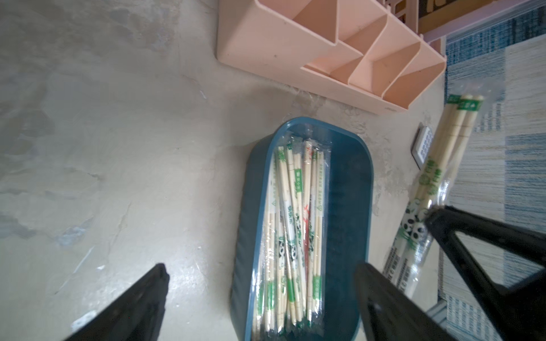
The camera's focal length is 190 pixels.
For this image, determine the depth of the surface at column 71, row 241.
Approximately 15.2 centimeters.
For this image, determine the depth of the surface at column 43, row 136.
Approximately 14.4 centimeters.
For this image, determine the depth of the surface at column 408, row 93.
Approximately 32.6 centimeters.
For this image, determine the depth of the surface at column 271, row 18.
Approximately 13.7 centimeters.
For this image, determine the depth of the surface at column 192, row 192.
Approximately 19.7 centimeters.
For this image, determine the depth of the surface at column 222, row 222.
Approximately 21.2 centimeters.
